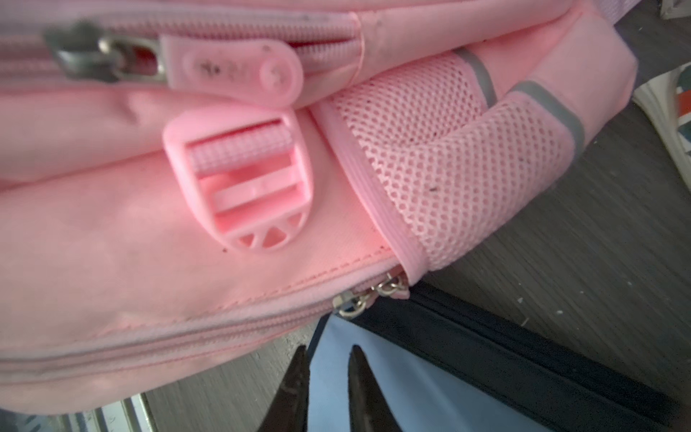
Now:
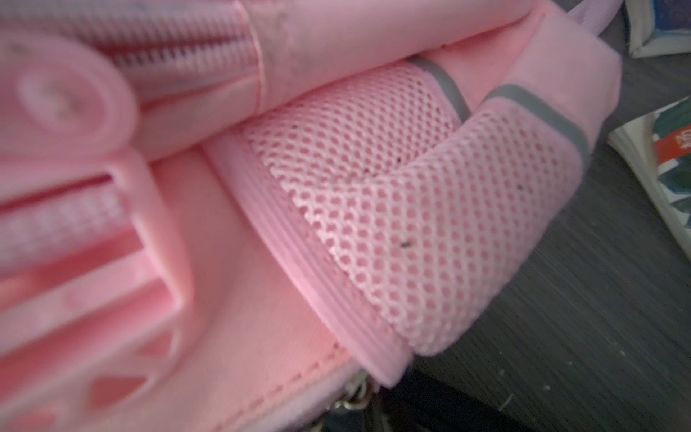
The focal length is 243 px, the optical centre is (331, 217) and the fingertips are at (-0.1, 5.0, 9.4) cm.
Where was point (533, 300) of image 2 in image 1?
[551, 239]
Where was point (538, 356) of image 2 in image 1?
[554, 286]
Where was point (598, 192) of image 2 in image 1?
[619, 145]
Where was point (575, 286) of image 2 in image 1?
[591, 227]
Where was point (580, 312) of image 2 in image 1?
[594, 250]
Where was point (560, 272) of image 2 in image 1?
[578, 216]
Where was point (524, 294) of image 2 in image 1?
[544, 234]
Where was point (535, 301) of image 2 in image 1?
[553, 240]
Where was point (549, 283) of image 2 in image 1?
[567, 225]
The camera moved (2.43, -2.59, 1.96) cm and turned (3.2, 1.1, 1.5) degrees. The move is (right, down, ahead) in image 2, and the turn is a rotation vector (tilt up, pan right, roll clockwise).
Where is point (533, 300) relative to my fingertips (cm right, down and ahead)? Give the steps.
In image 1: (551, 239)
Lens distortion: small
Without the rotation = (551, 239) rotated by (-3.2, -1.1, -1.5) degrees = (545, 247)
Disparity in y = 247 - 300 = -53 px
Pixels from centre = 247 - 217 = 30 px
Depth = (focal length × move down - pixels from centre × move ahead) / disparity = (243 × (-2.59) - 30 × 1.96) / (-53) = (-629.37 - 58.8) / (-53) = -688.17 / (-53) = 13.0 cm
Right of the camera ≈ 10.9 cm
Down from the camera ≈ 4.1 cm
Offset = (right, down, depth) - fingertips = (10.9, 4.1, 13.0) - (-0.1, 5.0, 9.4) = (11.0, -0.9, 3.6) cm
Between the fingers? no
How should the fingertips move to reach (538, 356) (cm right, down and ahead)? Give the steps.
In image 1: (554, 286)
Lens distortion: small
Without the rotation = (554, 286) rotated by (-3.2, -1.1, -1.5) degrees = (551, 294)
Disparity in y = 294 - 356 = -62 px
Pixels from centre = 294 - 217 = 77 px
Depth = (focal length × move down - pixels from centre × move ahead) / disparity = (243 × (-2.59) - 77 × 1.96) / (-62) = (-629.37 - 150.92) / (-62) = -780.29 / (-62) = 12.6 cm
Right of the camera ≈ 10.9 cm
Down from the camera ≈ 6.8 cm
Offset = (right, down, depth) - fingertips = (10.9, 6.8, 12.6) - (-0.1, 5.0, 9.4) = (11.0, 1.8, 3.2) cm
Between the fingers? no
